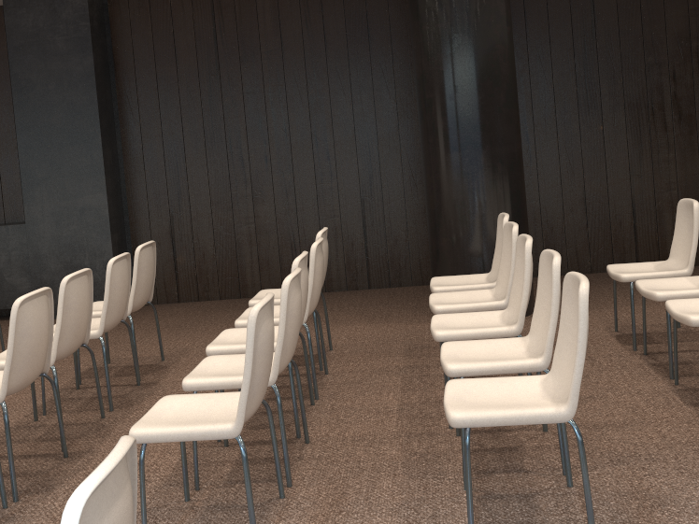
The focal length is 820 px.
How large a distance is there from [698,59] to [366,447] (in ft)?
18.2

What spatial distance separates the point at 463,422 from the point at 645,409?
66.2 inches

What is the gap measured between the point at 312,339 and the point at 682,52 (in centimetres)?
445

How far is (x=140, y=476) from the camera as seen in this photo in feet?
10.0

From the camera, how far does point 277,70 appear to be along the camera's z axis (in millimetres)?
7881

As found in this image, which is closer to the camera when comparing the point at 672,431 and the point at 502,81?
the point at 672,431

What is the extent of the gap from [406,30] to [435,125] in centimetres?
191

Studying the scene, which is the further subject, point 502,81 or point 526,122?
point 526,122

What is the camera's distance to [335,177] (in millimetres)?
8002

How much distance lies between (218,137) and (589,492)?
5881mm

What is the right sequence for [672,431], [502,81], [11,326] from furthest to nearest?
[502,81]
[672,431]
[11,326]

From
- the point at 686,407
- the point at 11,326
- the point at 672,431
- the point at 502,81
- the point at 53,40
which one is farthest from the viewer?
the point at 53,40

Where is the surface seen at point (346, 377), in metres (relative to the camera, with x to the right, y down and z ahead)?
(-0.02, 0.71, 5.21)

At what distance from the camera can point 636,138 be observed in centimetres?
776

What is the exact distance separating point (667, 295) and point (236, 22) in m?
4.99

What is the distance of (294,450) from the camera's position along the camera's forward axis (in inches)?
160

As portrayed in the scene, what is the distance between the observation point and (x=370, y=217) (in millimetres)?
8040

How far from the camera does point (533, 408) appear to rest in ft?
9.70

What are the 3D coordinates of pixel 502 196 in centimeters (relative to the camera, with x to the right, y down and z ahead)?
(116, -50, 622)

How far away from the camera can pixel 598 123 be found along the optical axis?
305 inches

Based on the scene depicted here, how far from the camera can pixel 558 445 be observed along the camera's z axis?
3.87 metres

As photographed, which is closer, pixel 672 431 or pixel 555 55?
pixel 672 431

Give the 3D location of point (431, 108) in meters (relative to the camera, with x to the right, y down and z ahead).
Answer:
(0.63, -1.18, 6.25)
